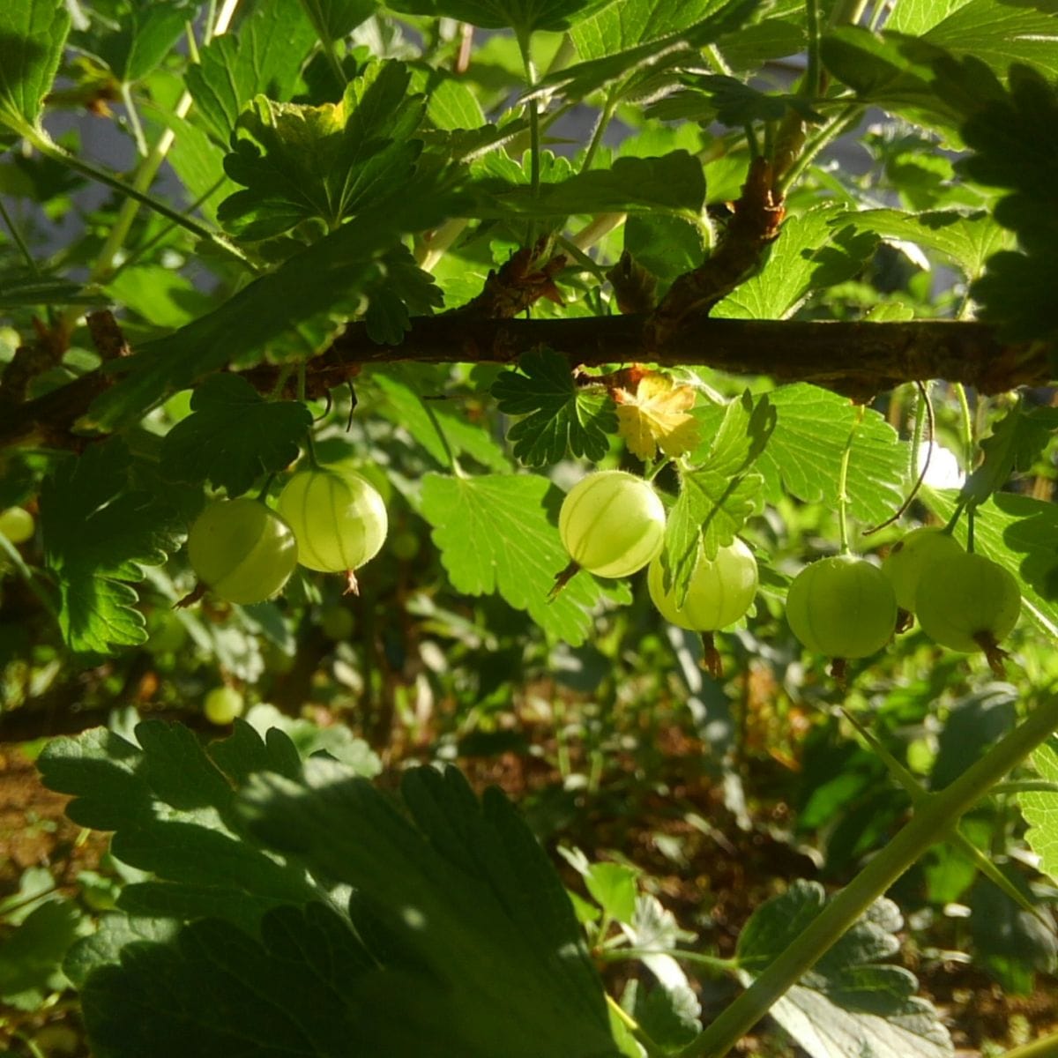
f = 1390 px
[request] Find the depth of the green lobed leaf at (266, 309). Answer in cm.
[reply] 15.9 centimetres.
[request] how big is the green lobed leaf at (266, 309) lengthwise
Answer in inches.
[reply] 1.9 inches.
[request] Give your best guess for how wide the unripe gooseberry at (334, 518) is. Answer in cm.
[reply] 1.5 centimetres.
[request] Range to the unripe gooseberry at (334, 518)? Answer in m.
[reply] 0.206 metres.
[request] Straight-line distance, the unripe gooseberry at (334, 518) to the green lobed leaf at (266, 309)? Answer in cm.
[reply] 5.3 centimetres.
